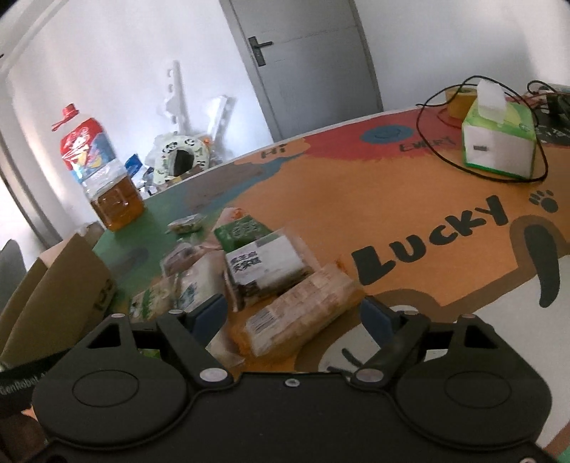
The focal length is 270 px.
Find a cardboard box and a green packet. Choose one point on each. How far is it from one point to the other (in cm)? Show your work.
Cardboard box: pixel (80, 286), depth ~ 23.9 cm
Green packet: pixel (234, 235), depth ~ 26.2 cm
Gap across the image ~ 20.5 cm
Depth gap = 26.2 - 23.9 = 2.3 cm
Straight-line distance = sqrt(gap across the image**2 + depth gap**2) = sqrt(20.5**2 + 2.3**2) = 20.6 cm
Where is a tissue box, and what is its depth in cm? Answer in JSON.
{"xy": [503, 148], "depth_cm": 21.9}
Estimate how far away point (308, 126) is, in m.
1.842
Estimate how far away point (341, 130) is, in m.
0.491
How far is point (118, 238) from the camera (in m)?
0.455
